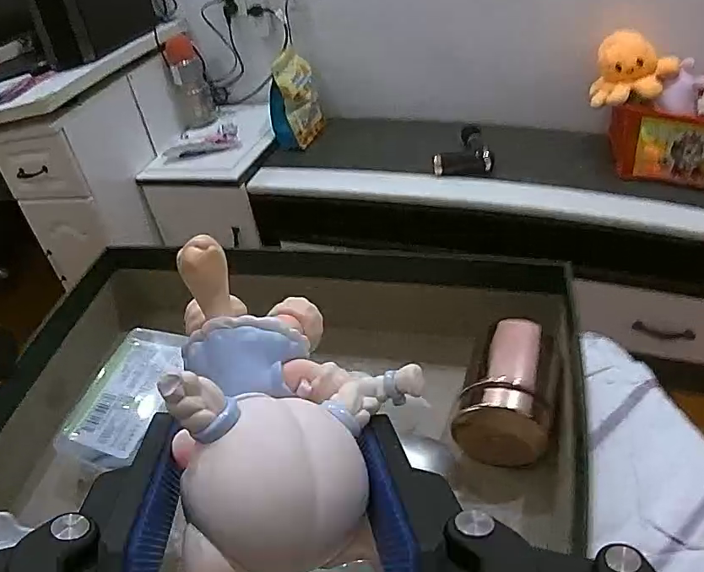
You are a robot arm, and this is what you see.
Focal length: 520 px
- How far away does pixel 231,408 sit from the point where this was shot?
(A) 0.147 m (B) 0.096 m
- B
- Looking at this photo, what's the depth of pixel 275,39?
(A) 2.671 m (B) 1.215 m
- B
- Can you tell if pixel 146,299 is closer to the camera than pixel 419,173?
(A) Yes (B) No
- A
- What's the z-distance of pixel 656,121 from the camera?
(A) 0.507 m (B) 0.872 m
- B
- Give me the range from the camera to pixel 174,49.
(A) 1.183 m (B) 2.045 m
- A
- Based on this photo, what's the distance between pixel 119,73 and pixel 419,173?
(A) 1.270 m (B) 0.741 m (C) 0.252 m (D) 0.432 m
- B
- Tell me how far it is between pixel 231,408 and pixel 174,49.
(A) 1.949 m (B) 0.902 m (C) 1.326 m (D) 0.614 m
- C
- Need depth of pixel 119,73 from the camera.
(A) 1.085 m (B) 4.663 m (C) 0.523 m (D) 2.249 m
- A
